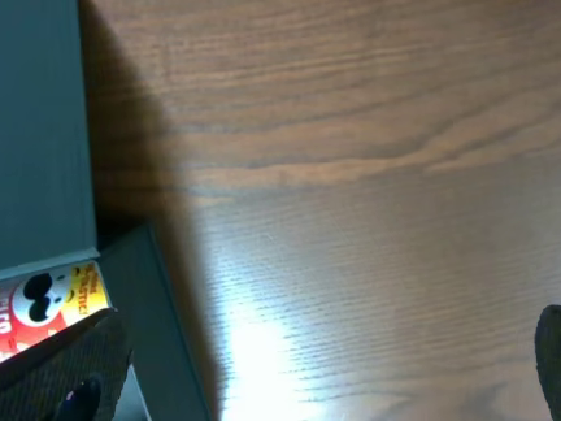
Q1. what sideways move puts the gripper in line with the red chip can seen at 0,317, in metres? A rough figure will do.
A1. left 0.18 metres

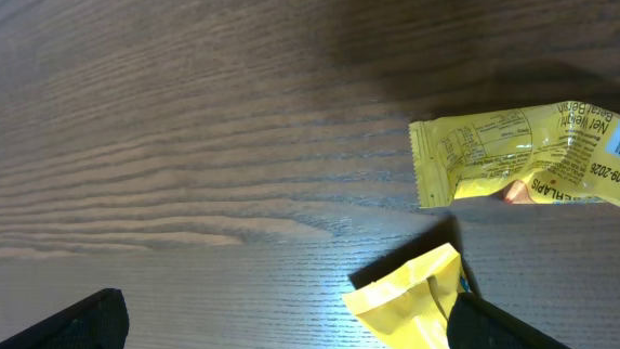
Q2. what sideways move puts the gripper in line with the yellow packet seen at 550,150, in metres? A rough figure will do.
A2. right 0.11 metres

